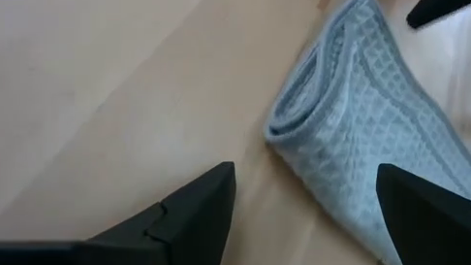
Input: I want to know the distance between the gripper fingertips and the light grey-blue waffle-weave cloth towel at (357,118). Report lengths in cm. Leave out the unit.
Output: 3.9
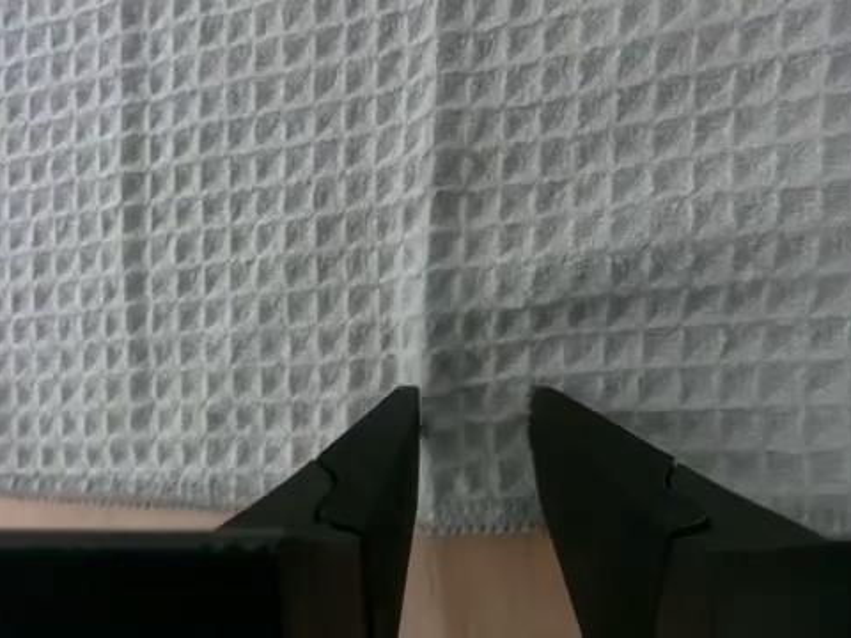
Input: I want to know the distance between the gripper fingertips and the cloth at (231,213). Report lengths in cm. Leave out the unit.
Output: 6.9
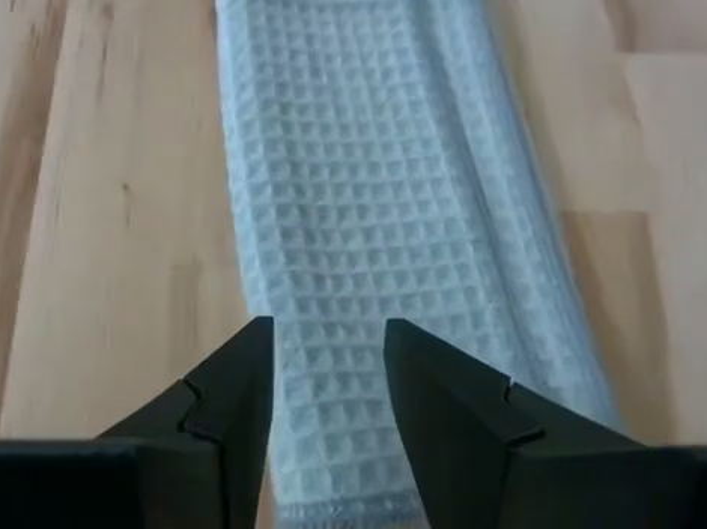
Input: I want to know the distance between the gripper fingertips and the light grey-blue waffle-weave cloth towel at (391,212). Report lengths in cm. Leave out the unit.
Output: 6.5
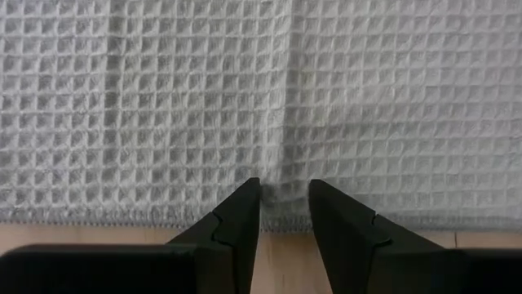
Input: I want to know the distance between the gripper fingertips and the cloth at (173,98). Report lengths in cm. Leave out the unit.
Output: 6.2
